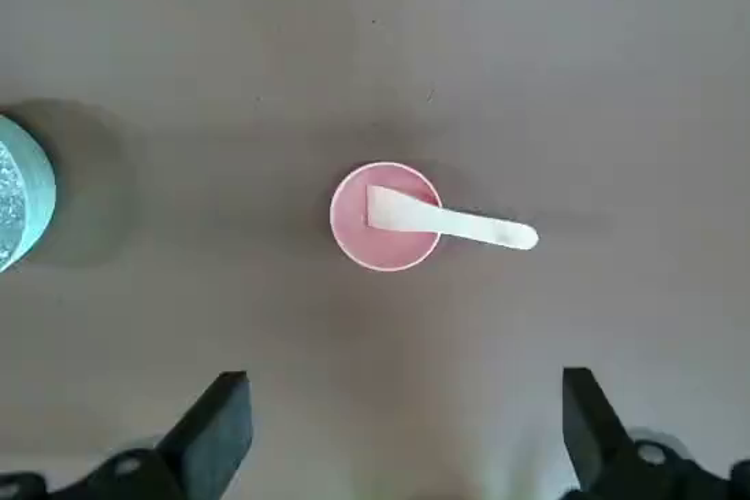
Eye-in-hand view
Give me the side offset to the spoon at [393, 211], measured from the fingertips. Use a full sentence.
To line the gripper up with the spoon, it needs to move 4.5 cm left.

Along the direction of approach, how far does the pink bowl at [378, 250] lie ahead of the tips? Use a full sentence.
The forward distance from the fingertips along the approach axis to the pink bowl is 43.3 cm.

How far do the fingertips need to slide left or right to match up with the pink bowl? Use a full sentence.
To be in line with the pink bowl, the fingertips should slide 6.2 cm left.

Along the direction of approach, how far does the spoon lie ahead of the tips? Use a full sentence.
Ignoring sideways offset, the spoon is ahead of the fingertips along the tool axis by 43.8 cm.

